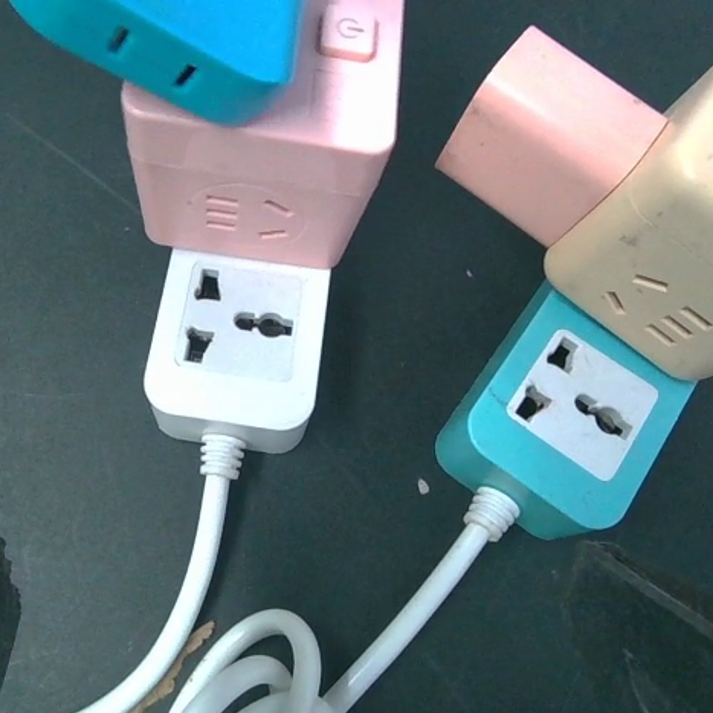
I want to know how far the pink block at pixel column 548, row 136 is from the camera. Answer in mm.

Approximately 147 mm.

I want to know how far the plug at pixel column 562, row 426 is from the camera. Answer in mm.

Approximately 167 mm.

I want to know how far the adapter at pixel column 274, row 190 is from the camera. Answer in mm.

Approximately 145 mm.

